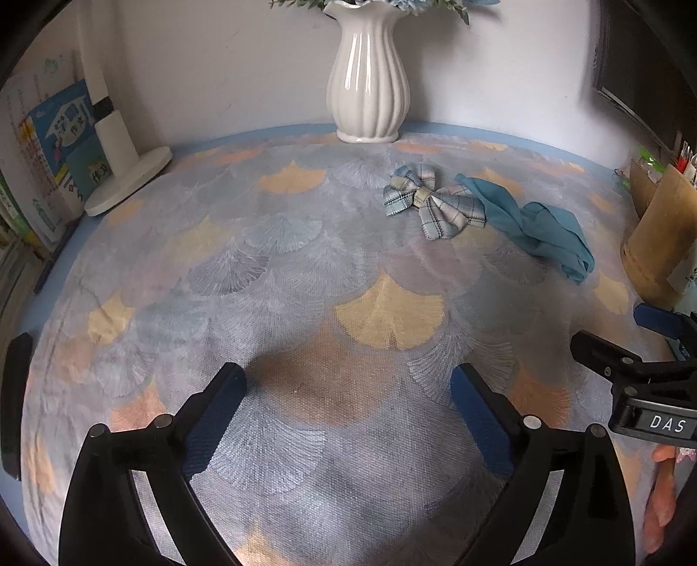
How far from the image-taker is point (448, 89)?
0.288 meters

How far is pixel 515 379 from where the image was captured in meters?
0.109

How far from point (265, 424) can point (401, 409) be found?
59 millimetres

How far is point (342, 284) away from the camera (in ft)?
0.478

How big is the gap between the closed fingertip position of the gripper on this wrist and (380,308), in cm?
3.2

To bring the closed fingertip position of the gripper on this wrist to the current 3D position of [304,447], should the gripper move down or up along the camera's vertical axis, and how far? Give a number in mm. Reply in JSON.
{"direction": "down", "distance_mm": 30}

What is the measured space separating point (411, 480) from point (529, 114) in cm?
51.7

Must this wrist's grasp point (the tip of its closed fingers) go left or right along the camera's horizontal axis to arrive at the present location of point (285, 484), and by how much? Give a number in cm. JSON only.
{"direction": "left", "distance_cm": 2.5}

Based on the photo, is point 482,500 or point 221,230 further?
point 221,230

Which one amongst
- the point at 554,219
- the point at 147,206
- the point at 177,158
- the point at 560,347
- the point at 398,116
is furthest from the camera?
the point at 177,158

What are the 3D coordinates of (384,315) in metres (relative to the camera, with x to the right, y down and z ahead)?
(0.019, 0.012, 0.134)

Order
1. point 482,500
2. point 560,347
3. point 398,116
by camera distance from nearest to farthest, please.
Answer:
point 482,500, point 560,347, point 398,116

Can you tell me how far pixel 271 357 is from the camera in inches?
4.76

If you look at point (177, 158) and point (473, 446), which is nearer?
point (473, 446)

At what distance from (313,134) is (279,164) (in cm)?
9.8

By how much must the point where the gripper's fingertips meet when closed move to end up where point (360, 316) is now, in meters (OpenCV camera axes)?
(0.008, -0.022, 0.003)

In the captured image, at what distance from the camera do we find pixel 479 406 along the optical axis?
0.265 feet

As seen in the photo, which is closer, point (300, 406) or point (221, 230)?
point (300, 406)

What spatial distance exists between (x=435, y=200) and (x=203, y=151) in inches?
12.07

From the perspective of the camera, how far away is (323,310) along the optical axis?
0.447ft

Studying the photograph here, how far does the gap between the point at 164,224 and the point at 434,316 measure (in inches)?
8.67

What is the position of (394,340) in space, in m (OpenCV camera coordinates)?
(0.023, 0.023, 0.126)

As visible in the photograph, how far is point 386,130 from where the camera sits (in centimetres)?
25.0

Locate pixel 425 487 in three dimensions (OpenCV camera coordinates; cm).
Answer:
(3.2, 8.0, 8.4)

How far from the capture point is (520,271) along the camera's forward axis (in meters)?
0.149

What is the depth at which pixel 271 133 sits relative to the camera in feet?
0.999

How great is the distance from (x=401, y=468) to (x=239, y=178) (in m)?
0.250
